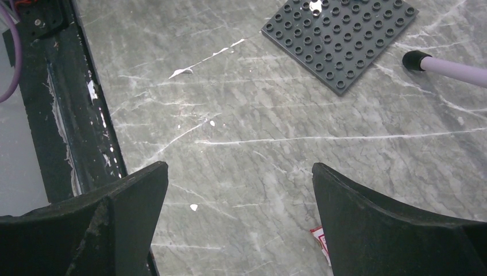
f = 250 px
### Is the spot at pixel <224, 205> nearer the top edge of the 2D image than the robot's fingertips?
No.

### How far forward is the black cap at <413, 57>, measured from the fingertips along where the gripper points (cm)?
Roughly 15.3 centimetres.

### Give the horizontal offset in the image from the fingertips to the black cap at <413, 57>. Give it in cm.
18.1 centimetres right.

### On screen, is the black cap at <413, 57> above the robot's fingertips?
Yes.

